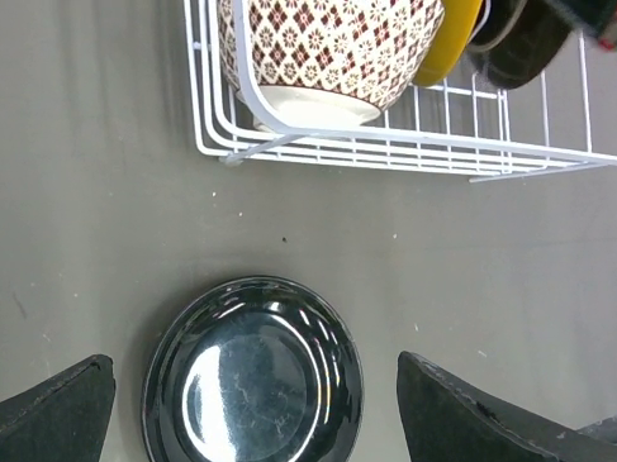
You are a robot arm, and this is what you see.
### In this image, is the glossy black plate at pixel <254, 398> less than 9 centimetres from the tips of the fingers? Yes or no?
No

